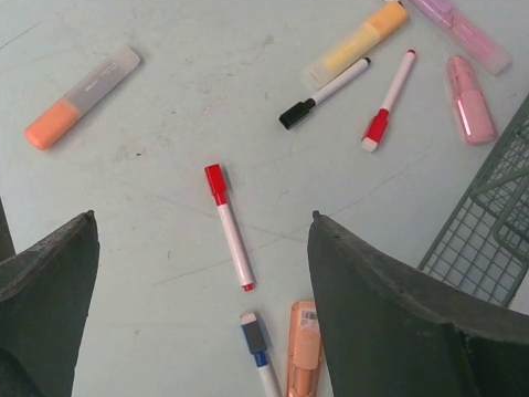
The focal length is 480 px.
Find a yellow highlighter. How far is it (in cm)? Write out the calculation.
Pixel: (390, 17)
Opposite edges: (309, 83), (403, 6)
Size in pixels = √((403 − 309)² + (83 − 6)²) = 122 px
Actual size ≈ 11.6 cm
Depth = focal length × actual size / size in pixels = 480 × 11.6 / 122 = 45.6 cm
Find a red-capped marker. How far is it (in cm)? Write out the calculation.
Pixel: (214, 171)
Opposite edges: (211, 165), (250, 290)
Size in pixels = √((250 − 211)² + (290 − 165)²) = 131 px
Actual size ≈ 10.5 cm
Depth = focal length × actual size / size in pixels = 480 × 10.5 / 131 = 38.5 cm
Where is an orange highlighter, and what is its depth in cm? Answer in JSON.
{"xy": [305, 348], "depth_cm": 35.8}
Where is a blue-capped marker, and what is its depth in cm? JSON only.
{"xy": [250, 321], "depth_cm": 36.4}
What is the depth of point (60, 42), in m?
0.43
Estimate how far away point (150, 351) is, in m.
0.36
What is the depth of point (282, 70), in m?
0.44
